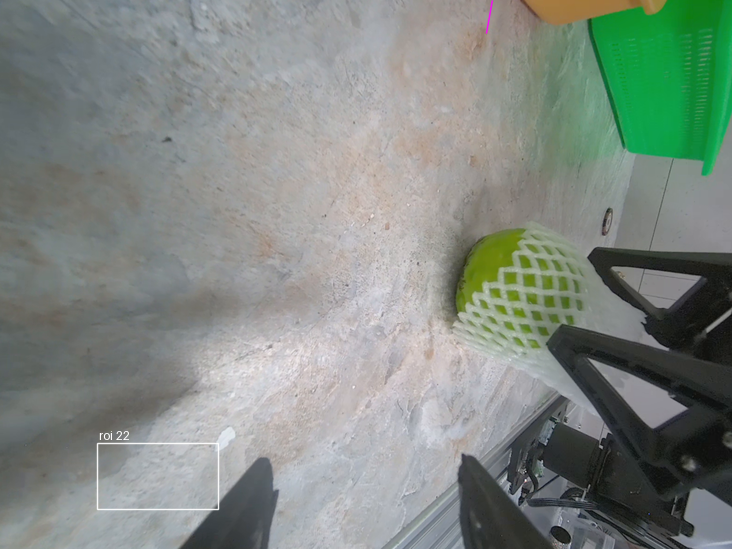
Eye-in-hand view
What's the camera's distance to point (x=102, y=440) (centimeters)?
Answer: 9
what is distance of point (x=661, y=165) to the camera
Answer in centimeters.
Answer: 56
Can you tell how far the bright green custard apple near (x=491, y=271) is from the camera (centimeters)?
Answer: 19
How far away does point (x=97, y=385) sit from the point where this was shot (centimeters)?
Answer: 9
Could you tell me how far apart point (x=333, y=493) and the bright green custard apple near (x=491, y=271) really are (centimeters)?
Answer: 15
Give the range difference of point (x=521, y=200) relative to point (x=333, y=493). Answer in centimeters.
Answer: 10
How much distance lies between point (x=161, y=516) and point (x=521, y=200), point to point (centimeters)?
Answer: 29
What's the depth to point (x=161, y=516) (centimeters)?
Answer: 11
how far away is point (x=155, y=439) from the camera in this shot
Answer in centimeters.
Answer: 10
